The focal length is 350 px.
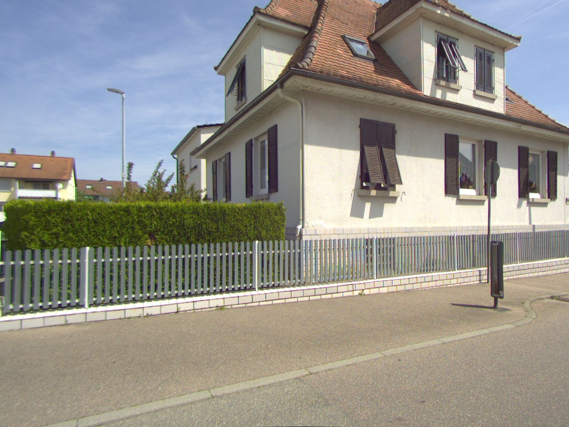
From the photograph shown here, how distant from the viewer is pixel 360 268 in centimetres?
784

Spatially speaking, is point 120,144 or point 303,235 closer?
point 303,235

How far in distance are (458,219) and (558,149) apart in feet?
20.9

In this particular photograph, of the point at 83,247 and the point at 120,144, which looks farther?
the point at 120,144

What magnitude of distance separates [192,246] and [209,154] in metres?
9.20

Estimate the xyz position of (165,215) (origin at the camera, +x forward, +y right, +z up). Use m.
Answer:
(6.09, -2.01, -0.03)

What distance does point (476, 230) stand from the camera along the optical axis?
10273 mm

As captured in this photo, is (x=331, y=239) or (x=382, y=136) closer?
(x=331, y=239)

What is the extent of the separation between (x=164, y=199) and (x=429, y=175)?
685 centimetres

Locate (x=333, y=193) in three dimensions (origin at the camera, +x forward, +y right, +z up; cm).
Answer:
(807, 114, 46)

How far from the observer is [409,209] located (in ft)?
29.9

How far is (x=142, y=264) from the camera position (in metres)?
5.80

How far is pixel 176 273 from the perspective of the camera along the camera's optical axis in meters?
5.80

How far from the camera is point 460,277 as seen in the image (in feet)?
27.7

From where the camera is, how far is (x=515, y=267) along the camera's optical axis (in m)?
9.46

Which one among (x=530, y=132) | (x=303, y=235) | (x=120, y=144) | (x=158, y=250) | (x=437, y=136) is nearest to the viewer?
(x=158, y=250)

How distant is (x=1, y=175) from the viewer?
4754cm

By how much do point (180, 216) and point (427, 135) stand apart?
6989 millimetres

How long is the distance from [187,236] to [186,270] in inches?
22.3

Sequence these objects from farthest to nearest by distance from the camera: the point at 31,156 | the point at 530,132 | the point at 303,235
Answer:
1. the point at 31,156
2. the point at 530,132
3. the point at 303,235

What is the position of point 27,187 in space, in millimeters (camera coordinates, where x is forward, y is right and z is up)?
(46722, -32660, 3153)

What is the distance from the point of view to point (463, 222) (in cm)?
1012

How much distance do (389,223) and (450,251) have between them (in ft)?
5.30
